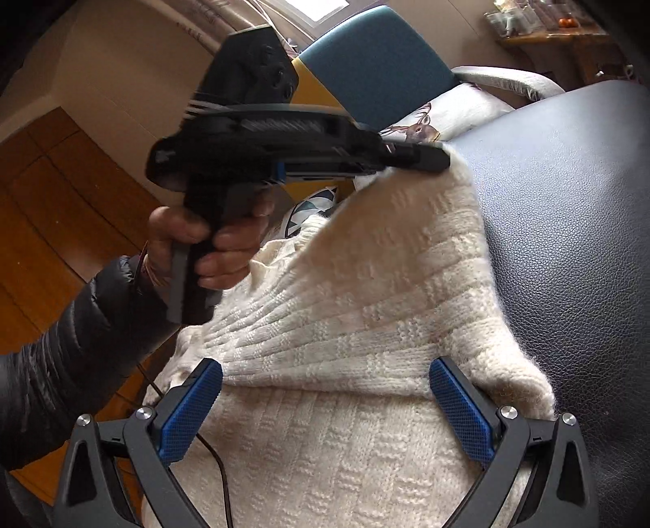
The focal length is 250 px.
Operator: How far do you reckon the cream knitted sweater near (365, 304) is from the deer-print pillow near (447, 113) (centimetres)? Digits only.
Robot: 59.1
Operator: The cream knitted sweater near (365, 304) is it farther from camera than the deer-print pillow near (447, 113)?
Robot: No
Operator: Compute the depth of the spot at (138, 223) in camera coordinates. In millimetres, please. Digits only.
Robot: 1183
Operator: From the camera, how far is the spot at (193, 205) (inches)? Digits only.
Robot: 5.2
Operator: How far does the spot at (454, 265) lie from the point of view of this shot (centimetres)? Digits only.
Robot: 11.9
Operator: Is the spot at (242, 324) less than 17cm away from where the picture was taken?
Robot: No
